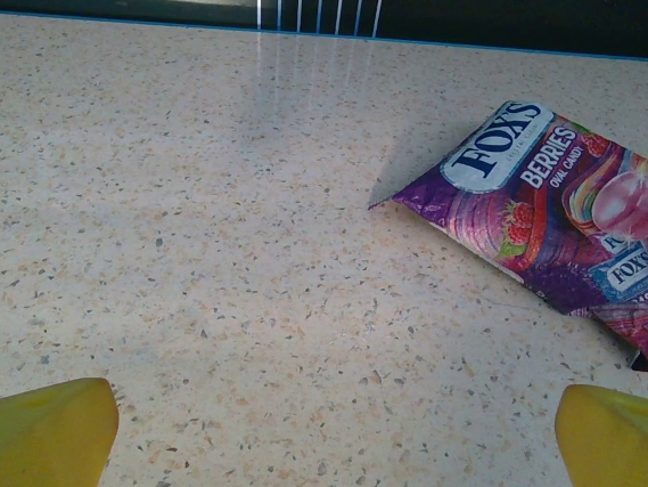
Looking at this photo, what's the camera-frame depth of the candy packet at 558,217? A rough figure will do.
approximately 21 centimetres

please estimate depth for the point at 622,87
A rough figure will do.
approximately 39 centimetres

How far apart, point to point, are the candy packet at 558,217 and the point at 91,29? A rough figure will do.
approximately 37 centimetres

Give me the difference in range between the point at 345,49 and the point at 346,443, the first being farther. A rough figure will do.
approximately 22 centimetres

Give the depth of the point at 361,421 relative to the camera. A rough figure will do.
approximately 17 centimetres

